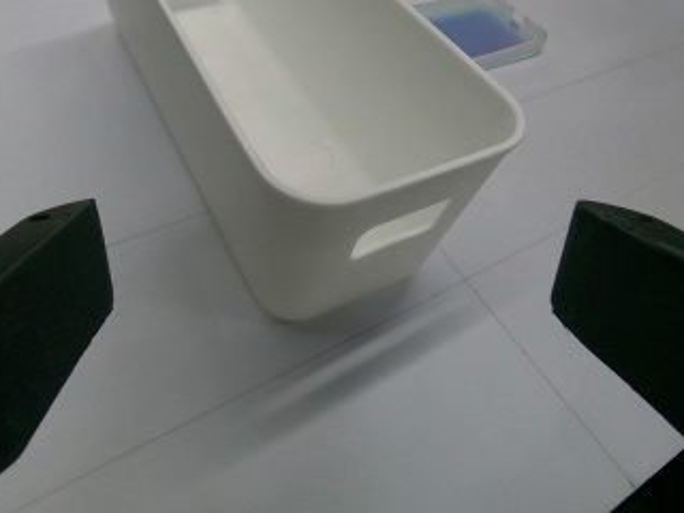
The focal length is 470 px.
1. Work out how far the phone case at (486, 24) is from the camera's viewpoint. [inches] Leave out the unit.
14.8
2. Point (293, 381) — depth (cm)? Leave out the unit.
19.5
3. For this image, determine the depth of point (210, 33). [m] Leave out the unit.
0.313
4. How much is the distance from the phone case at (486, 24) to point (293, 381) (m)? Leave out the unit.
0.327
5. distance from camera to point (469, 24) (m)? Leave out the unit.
0.373
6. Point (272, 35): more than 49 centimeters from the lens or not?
Nope.
